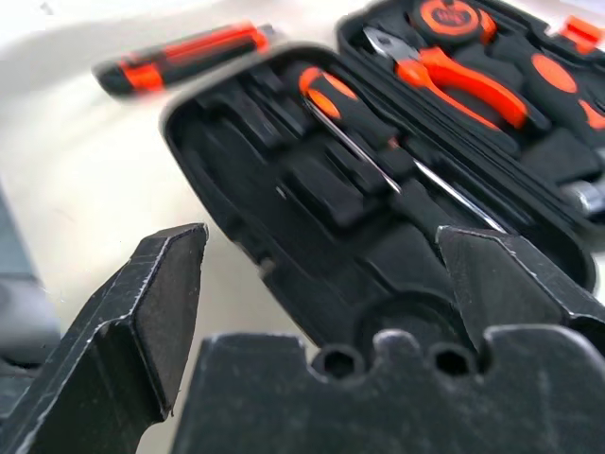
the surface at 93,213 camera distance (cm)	24
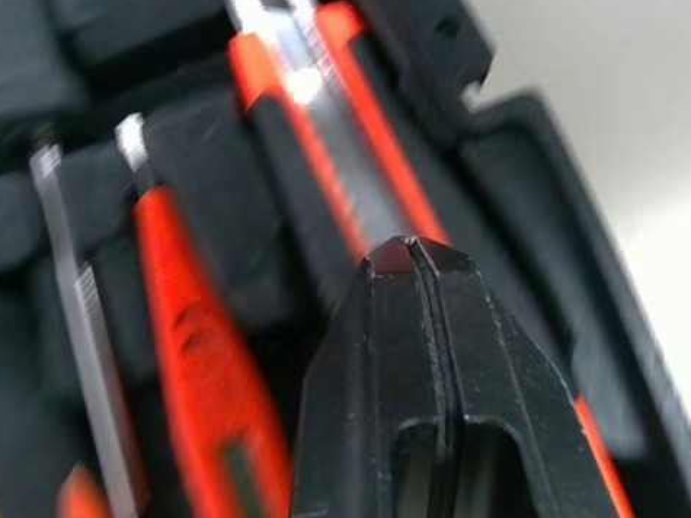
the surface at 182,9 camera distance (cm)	13
